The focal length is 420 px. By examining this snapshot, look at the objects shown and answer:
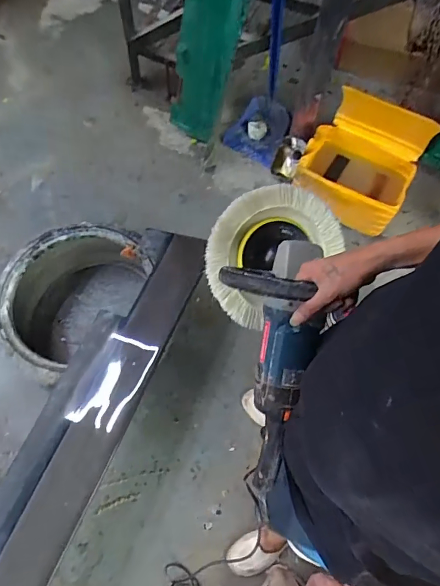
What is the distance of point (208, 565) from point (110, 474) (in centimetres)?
41.0

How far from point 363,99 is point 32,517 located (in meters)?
1.68

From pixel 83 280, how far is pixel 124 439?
2.068 ft

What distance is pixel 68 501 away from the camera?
1241 millimetres

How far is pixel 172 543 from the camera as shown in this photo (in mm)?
1291

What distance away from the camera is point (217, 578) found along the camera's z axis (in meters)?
1.26

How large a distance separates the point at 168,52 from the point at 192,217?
64.6cm

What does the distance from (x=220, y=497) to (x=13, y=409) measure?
0.81 m

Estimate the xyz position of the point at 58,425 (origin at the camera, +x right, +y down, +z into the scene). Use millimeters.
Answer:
(-492, 405, 1260)

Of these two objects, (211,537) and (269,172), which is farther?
(269,172)

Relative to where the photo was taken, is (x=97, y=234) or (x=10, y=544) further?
(x=97, y=234)

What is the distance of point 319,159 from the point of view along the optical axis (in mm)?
1541

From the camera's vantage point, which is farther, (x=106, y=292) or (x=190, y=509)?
(x=106, y=292)

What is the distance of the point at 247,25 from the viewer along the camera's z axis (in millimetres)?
1422

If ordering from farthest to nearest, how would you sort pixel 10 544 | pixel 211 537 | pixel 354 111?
pixel 354 111
pixel 211 537
pixel 10 544

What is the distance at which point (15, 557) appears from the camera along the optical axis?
1124mm

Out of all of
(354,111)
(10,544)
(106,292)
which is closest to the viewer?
(10,544)

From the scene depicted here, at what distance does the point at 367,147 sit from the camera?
1.57 meters

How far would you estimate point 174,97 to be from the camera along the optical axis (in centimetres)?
177.0

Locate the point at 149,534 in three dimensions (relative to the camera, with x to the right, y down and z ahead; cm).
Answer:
(-22.3, 76.6, 129.7)

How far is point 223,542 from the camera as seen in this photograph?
1.29 meters

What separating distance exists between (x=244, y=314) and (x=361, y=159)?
106.7 centimetres

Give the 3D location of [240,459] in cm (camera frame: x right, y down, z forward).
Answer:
(7.0, 56.6, 140.4)
